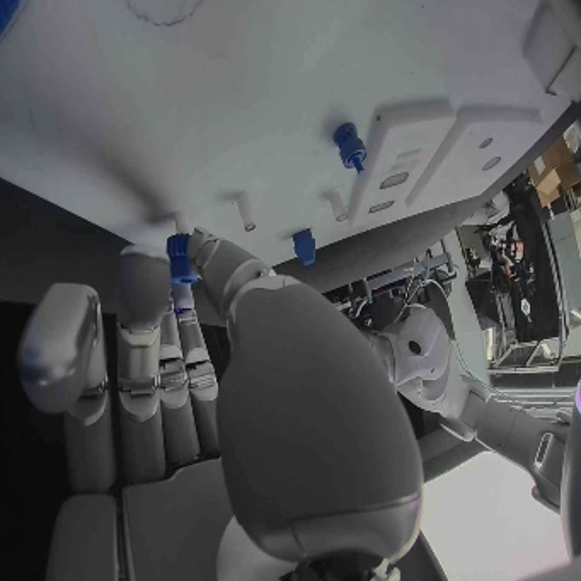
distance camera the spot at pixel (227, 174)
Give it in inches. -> The spot at pixel (227, 174) sits about 4.5in away.
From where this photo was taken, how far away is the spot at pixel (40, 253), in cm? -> The spot at pixel (40, 253) sits about 8.5cm away.
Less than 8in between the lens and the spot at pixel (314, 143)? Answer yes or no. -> yes
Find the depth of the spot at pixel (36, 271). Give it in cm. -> It's 9.4cm away.
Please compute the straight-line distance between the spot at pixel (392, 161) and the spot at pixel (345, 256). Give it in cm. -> roughly 24.3cm
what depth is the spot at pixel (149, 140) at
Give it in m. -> Approximately 0.074m.
